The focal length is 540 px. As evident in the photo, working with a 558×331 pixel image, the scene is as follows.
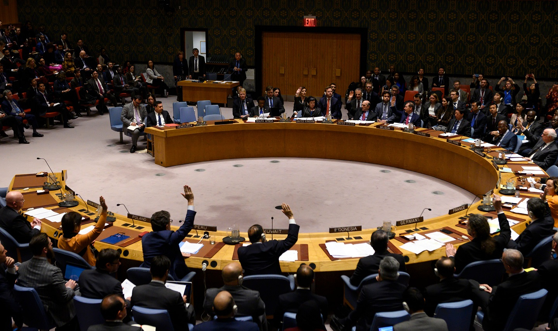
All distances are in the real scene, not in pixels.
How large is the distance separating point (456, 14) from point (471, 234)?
12.6 metres

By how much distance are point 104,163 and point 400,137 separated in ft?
19.2

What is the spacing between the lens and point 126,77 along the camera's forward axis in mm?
17547

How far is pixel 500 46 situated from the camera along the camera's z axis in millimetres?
15820

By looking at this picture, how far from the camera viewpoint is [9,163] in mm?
10703

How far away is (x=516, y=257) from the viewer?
4328 millimetres

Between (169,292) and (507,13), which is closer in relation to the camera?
(169,292)

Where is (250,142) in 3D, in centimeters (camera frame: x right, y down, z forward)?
(-61, -48, 1153)

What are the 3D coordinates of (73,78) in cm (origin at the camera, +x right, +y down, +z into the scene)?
(-593, -252, 1571)

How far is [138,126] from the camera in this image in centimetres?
1179

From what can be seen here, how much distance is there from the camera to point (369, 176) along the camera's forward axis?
1030 cm

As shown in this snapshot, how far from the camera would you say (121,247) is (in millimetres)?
5336

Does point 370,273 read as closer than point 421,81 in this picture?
Yes

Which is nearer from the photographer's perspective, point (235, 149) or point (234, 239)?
point (234, 239)

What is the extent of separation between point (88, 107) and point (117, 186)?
7.39 m

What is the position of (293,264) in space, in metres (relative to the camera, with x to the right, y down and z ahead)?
(0.14, 0.92, 5.03)

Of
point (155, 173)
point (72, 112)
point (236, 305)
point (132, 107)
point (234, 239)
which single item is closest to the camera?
point (236, 305)

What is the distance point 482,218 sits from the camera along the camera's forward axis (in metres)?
4.98

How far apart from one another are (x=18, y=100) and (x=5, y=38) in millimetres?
4401

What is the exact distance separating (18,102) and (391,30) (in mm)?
10712

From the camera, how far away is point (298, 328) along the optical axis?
3.74 meters

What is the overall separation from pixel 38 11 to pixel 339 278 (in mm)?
18238

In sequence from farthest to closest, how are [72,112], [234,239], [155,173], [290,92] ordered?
[290,92]
[72,112]
[155,173]
[234,239]
